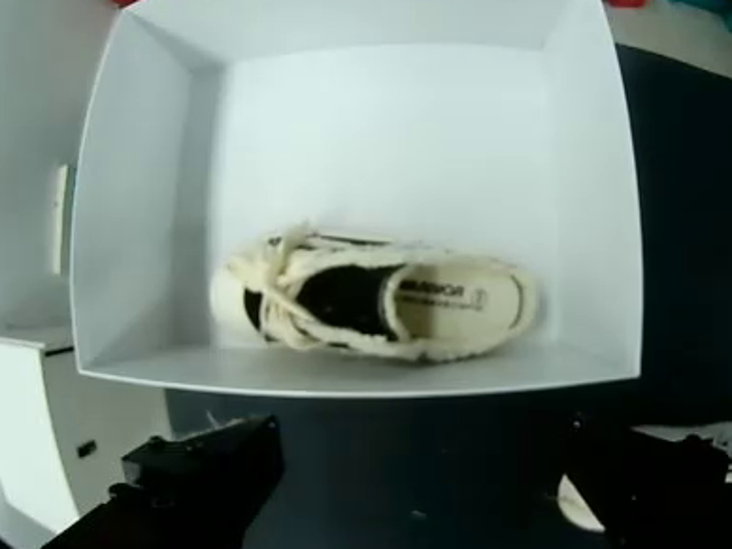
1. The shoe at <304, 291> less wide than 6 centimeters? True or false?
false
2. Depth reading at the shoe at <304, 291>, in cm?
28.2 centimeters
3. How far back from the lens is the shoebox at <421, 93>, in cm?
34.1 centimeters
